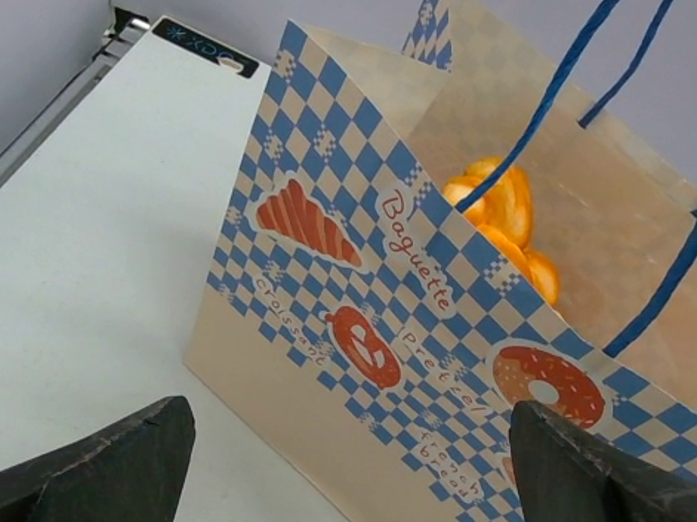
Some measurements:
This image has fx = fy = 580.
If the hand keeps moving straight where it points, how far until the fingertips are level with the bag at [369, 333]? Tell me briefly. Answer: Approx. 11.0 cm.
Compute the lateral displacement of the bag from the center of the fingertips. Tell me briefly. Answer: 0.5 cm right or so.
